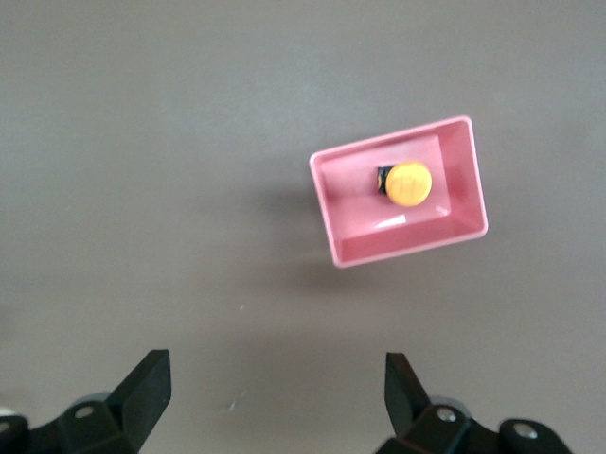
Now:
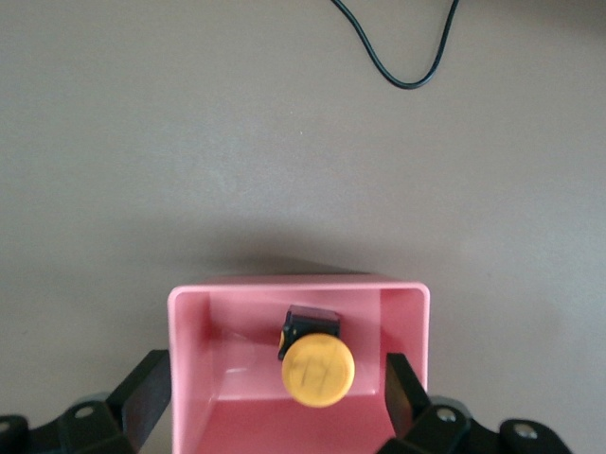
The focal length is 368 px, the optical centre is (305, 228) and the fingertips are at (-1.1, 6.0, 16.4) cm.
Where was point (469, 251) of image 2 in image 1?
[500, 96]
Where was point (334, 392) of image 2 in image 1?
[421, 192]
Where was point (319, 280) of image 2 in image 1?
[394, 132]
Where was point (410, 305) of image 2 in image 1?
[460, 138]
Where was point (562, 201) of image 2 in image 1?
[573, 37]
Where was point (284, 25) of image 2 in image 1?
out of view
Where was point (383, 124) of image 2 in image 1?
[418, 17]
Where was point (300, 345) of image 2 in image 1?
[394, 170]
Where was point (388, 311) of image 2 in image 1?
[446, 153]
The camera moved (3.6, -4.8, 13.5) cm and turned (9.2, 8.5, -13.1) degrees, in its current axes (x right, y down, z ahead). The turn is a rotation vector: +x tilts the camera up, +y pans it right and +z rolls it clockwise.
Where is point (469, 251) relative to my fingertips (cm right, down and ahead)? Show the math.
In image 1: (500, 96)
Lens distortion: small
With the camera's turn undone = (500, 96) rotated by (-9.2, -8.5, 13.1) degrees = (446, 202)
Disparity in y = 202 − 251 = -49 px
Pixels from centre = 202 − 228 = -26 px
Depth = (focal length × move down − pixels from centre × move ahead) ÷ disparity = (368 × (-4.8) − (-26) × 13.5) ÷ (-49) = (-1766.4 − (-351)) ÷ (-49) = -1415.4 ÷ (-49) = 28.9 cm
Right of the camera = (x − centre x) × depth ÷ focal length = (469 − 305) × 28.9 ÷ 368 = 12.9 cm
Down from the camera = (y − centre y) × depth ÷ focal length = (251 − 228) × 28.9 ÷ 368 = 1.8 cm
Offset = (right, down, depth) − fingertips = (12.9, 1.8, 28.9) − (-1.1, 6.0, 16.4) = (14.0, -4.2, 12.5) cm
Would closing now pinch that exact spot? no
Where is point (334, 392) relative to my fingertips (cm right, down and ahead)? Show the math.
In image 1: (421, 192)
Lens distortion: small
With the camera's turn undone = (421, 192) rotated by (-9.2, -8.5, 13.1) degrees = (362, 271)
Disparity in y = 271 − 392 = -121 px
Pixels from centre = 271 − 228 = 43 px
Depth = (focal length × move down − pixels from centre × move ahead) ÷ disparity = (368 × (-4.8) − 43 × 13.5) ÷ (-121) = (-1766.4 − 580.5) ÷ (-121) = -2346.9 ÷ (-121) = 19.4 cm
Right of the camera = (x − centre x) × depth ÷ focal length = (334 − 305) × 19.4 ÷ 368 = 1.5 cm
Down from the camera = (y − centre y) × depth ÷ focal length = (392 − 228) × 19.4 ÷ 368 = 8.6 cm
Offset = (right, down, depth) − fingertips = (1.5, 8.6, 19.4) − (-1.1, 6.0, 16.4) = (2.6, 2.6, 3.0) cm
Would closing now pinch that exact spot? no
